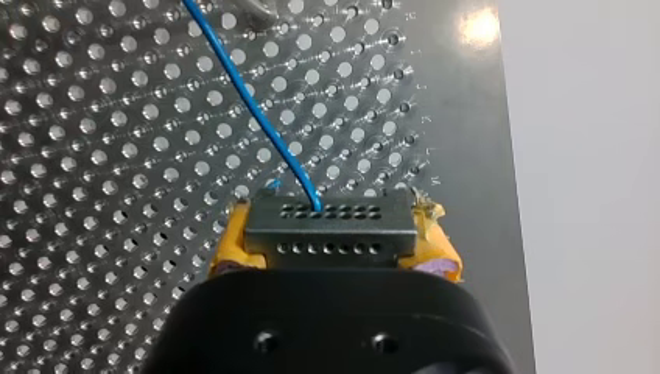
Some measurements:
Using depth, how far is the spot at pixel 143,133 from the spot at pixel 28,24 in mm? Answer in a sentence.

In the real scene, the spot at pixel 143,133 and the spot at pixel 28,24 are separated by 88 mm, point to point.

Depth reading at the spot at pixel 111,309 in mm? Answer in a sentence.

Measured from the camera, the spot at pixel 111,309 is 323 mm away.

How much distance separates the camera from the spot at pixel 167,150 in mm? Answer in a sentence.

The camera depth at the spot at pixel 167,150 is 292 mm.

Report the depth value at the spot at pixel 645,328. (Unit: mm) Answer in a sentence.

The spot at pixel 645,328 lies at roughly 342 mm from the camera.

